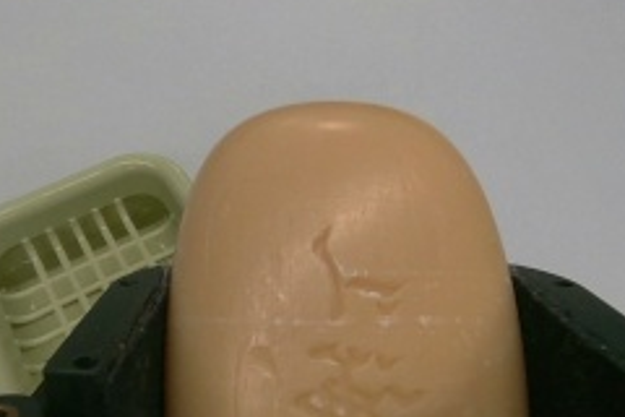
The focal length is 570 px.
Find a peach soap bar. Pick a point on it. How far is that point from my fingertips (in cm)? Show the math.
Where the fingertips would meet: at (327, 311), depth ≈ 11.4 cm
Peach soap bar: at (350, 402), depth ≈ 7.4 cm
Ahead = object depth - fingertip depth = 7.4 - 11.4 = -4.0 cm
Right of the fingertips ≈ 0.0 cm
Down from the fingertips ≈ 0.9 cm
Distance = √(ahead² + right² + down²) = √((-4.0)² + 0.0² + 0.9²) = 4.1 cm
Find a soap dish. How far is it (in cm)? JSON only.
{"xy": [45, 248], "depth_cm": 20.1}
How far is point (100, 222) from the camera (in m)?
0.206
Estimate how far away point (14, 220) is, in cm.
19.1
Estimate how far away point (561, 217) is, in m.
0.236
